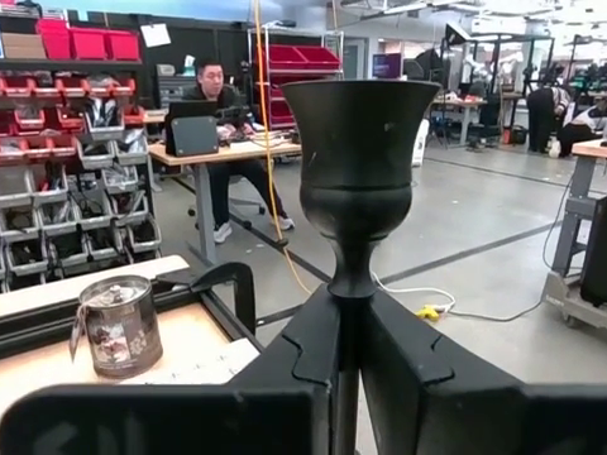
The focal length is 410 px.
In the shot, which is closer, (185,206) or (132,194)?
(132,194)

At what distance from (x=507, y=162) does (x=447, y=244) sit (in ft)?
9.59

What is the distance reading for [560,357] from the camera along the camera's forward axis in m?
1.72

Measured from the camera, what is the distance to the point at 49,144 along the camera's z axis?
1856mm

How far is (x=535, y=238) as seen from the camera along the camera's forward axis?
2974 millimetres

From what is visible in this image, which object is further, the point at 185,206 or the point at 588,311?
the point at 185,206

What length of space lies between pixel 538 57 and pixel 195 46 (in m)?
4.39

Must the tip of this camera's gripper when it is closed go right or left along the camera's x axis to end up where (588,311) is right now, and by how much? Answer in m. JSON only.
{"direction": "right", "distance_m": 1.254}

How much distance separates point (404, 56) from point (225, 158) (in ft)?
13.57

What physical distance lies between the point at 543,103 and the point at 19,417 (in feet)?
20.15

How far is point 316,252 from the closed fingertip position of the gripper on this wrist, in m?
2.71

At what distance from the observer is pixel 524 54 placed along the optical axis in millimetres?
5352

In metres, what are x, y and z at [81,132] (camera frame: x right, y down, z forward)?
(-1.032, -0.444, 1.900)

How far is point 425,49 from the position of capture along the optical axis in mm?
5417

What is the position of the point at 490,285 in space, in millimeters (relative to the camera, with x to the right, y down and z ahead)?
(1069, 330, 2332)

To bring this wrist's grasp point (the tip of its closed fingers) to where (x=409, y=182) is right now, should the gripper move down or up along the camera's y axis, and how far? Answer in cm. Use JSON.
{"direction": "up", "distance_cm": 3.0}

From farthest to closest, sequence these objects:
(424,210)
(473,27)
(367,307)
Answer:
(473,27) → (424,210) → (367,307)

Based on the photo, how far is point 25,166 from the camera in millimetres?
1820

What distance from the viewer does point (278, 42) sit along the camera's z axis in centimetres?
494.5

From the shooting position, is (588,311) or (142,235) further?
(142,235)

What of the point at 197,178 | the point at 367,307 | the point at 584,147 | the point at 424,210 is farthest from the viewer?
the point at 424,210

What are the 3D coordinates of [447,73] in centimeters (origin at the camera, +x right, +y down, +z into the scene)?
(191.4, -204.8, 544.2)

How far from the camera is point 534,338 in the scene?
6.052 ft

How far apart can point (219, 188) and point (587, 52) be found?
5.19 m

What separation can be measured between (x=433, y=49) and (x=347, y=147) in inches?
235.43

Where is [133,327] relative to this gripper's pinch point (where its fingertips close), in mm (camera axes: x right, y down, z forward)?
(-193, 88, 328)

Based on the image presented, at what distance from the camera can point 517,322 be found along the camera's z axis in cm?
196.8
